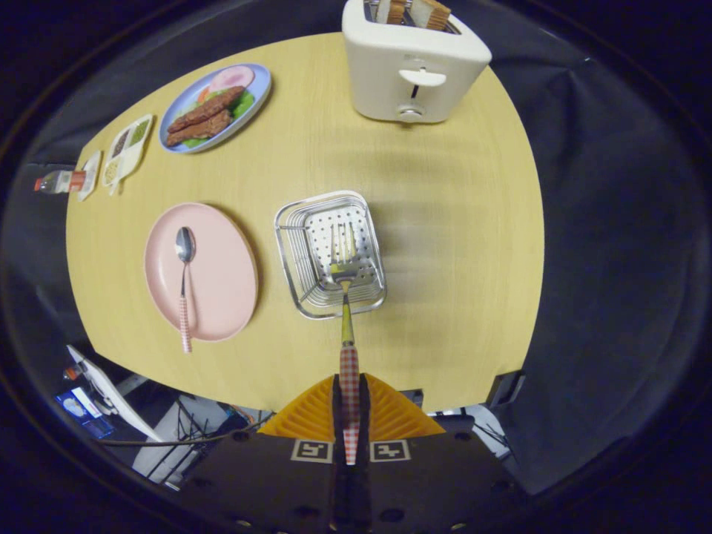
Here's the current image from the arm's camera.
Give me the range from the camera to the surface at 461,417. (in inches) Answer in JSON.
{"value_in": 22.3}

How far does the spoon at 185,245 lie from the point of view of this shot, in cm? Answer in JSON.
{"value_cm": 25.7}

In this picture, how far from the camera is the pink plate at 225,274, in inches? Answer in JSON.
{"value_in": 10.7}

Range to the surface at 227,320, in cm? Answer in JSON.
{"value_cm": 27.7}

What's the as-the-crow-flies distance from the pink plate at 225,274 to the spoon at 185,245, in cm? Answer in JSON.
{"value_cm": 7.8}

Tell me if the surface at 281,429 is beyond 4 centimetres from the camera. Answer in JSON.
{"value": true}

